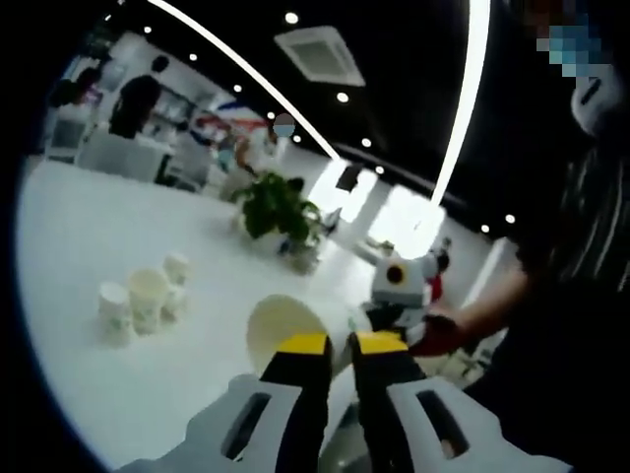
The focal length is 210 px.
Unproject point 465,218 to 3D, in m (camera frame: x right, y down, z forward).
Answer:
(3.164, -0.597, 4.478)

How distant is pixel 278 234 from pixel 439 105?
2.730 m

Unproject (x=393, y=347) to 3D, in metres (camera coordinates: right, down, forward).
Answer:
(0.027, 0.051, 0.090)

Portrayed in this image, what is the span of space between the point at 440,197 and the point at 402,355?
503.6 centimetres

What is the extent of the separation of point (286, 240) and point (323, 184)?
4768 millimetres

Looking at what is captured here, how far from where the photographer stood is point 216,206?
3.451ft

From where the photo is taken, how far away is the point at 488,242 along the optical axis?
13.934 feet

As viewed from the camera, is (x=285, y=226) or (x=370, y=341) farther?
(x=285, y=226)

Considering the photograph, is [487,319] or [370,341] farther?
[487,319]

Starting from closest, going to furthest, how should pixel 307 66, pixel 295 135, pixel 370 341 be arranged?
pixel 370 341 → pixel 307 66 → pixel 295 135

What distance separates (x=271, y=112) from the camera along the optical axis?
15.746 ft

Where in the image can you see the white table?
[88, 236]

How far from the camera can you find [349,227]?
203.01 inches

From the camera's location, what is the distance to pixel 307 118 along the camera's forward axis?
421.7cm

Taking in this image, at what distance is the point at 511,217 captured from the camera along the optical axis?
10.802 ft

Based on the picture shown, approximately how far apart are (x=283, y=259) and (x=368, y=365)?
2.766 feet

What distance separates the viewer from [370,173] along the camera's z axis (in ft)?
16.928

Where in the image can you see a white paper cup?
(279, 328)

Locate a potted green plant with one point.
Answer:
[275,207]

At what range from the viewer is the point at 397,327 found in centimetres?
19.0
